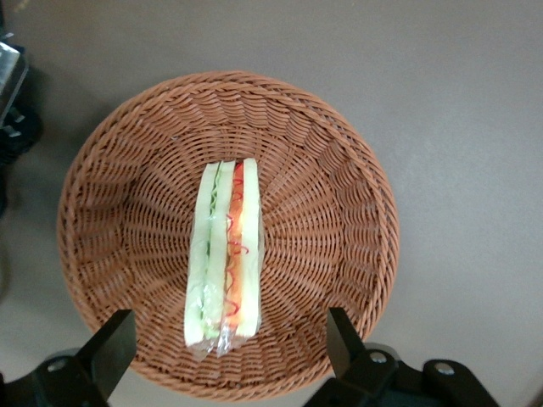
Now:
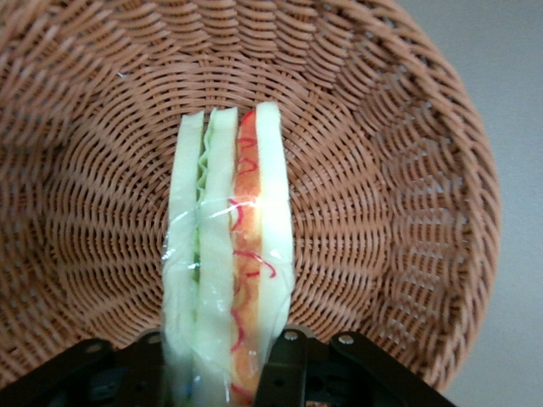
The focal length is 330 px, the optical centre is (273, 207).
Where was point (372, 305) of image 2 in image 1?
[332, 283]
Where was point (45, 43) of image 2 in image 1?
[135, 128]
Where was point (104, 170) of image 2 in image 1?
[162, 196]
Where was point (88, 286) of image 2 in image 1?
[149, 269]
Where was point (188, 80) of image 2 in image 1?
[214, 141]
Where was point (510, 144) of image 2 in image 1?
[423, 177]
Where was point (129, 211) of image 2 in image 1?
[176, 222]
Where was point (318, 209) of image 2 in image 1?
[294, 220]
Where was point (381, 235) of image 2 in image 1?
[337, 237]
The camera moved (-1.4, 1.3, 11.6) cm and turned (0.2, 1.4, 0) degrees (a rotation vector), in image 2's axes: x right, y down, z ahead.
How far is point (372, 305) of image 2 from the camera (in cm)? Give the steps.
Match in image 1: (332, 283)
Lens distortion: small
Without the rotation = (332, 283) rotated by (-0.2, -1.4, 0) degrees = (324, 284)
Shift in x = 324 − 372 = -48 px
Pixels from centre = 324 − 273 = 51 px
Depth = (focal length × move right − pixels from centre × move ahead) ÷ shift = (330 × (-1.4) − 51 × 11.6) ÷ (-48) = (-462 − 591.6) ÷ (-48) = -1053.6 ÷ (-48) = 21.9 cm
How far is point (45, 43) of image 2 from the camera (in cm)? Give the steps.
Match in image 1: (135, 128)
Lens distortion: small
Without the rotation = (135, 128) rotated by (-0.2, -1.4, 0) degrees = (126, 128)
Shift in y = 128 − 43 = 85 px
Pixels from centre = 128 − 207 = -79 px
Depth = (focal length × move down − pixels from centre × move ahead) ÷ shift = (330 × 1.3 − (-79) × 11.6) ÷ 85 = (429 − (-916.4)) ÷ 85 = 1345.4 ÷ 85 = 15.8 cm
